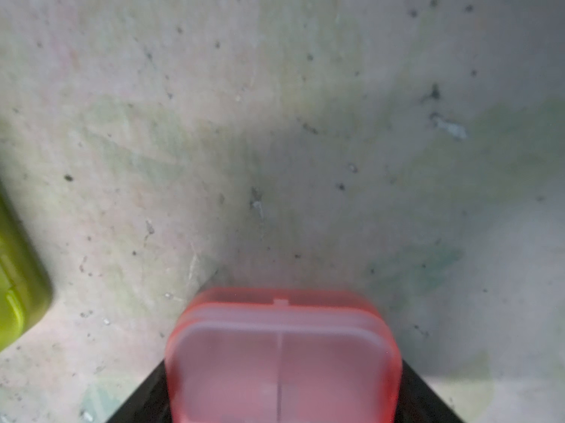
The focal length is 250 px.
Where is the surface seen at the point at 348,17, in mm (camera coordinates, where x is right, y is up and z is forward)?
(17, 47, 67)

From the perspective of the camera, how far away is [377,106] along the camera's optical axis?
73 millimetres

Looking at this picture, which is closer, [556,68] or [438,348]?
[556,68]

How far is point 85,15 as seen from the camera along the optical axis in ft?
0.218

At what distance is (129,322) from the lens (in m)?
0.093

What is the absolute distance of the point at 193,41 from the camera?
0.068 m

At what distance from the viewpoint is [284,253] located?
0.084 metres

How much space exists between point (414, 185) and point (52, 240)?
0.121 meters

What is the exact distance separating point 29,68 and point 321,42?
0.083 meters

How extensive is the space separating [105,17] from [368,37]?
71 millimetres

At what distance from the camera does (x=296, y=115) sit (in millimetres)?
73

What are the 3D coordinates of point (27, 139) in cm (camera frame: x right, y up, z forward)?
(-7.9, 2.1, 7.5)

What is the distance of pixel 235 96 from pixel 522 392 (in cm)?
14.4

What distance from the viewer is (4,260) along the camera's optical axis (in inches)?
2.98

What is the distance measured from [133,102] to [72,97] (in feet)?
0.059

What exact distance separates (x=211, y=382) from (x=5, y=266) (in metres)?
0.073

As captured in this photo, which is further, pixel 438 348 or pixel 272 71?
pixel 438 348

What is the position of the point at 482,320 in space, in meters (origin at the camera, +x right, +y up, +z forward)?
(0.070, -0.036, 0.091)

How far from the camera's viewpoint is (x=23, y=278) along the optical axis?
0.080 meters

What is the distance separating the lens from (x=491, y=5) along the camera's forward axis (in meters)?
0.066
